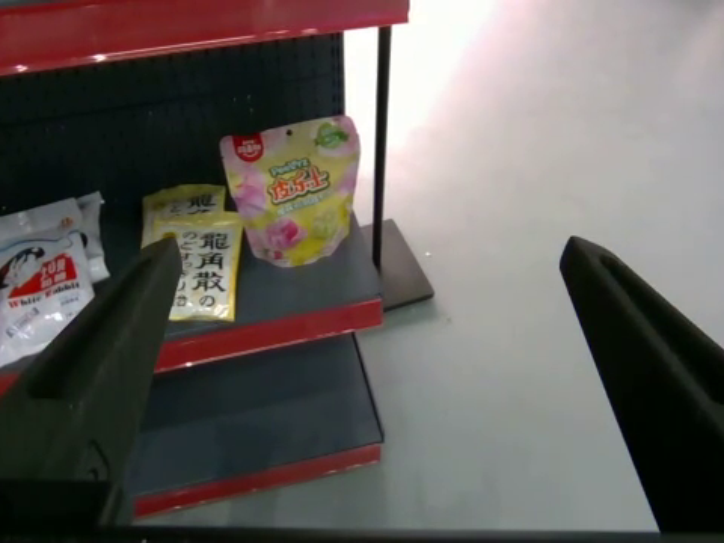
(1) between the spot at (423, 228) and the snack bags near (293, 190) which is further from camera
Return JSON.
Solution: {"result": "spot at (423, 228)"}
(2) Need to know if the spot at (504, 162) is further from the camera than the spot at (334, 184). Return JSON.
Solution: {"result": true}
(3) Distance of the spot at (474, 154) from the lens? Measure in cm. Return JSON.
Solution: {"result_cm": 177}
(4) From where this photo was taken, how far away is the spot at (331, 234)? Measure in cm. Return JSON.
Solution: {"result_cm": 72}
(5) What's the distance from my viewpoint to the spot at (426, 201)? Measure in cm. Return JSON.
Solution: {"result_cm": 162}
